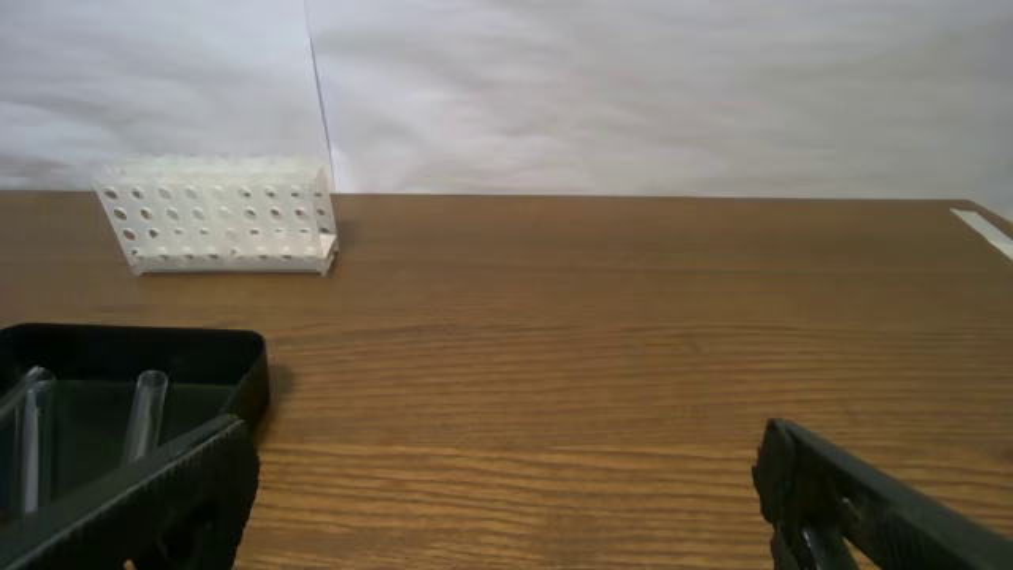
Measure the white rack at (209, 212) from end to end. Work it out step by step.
True size ~ 19.5 cm
Edges: (108, 215), (333, 215)
Apparent size = 333 - 108 = 225 px
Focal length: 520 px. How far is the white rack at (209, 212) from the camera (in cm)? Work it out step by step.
Distance from the camera = focal length * true size / apparent size = 520 * 19.5 / 225 = 45.1 cm
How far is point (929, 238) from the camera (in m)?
0.542
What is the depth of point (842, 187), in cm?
61.7
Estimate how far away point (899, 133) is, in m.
0.579
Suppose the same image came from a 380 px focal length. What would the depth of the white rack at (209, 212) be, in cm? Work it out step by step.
Distance from the camera = focal length * true size / apparent size = 380 * 19.5 / 225 = 32.9 cm
